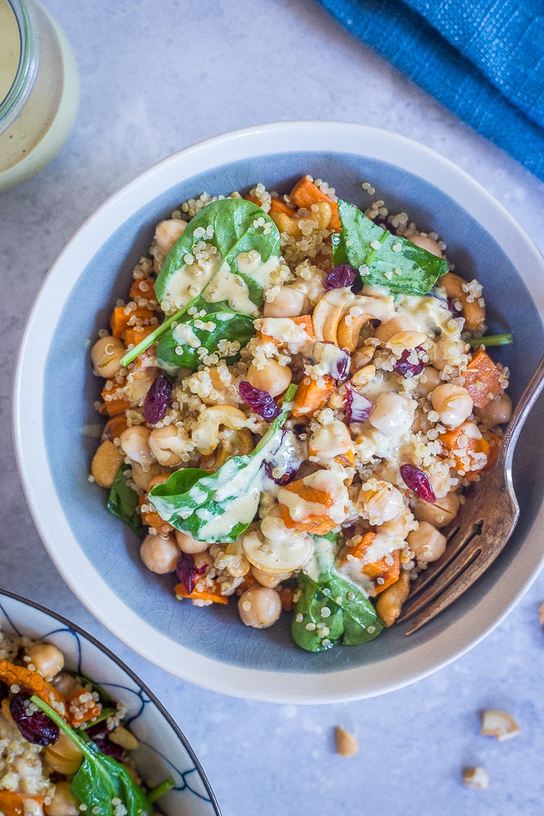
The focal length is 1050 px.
- How big is the dried cranberry near (x=33, y=721) along its longest side? Tell me briefly.
- It's about 2.0 cm long.
- What's the camera's distance to the cashew nut near (x=276, y=552)? Tell me briefly.
- That's 32.5 cm.
- What's the actual width across the spinach leaf near (x=220, y=267)? Tell me briefly.
- Best guess: 3.3 cm.
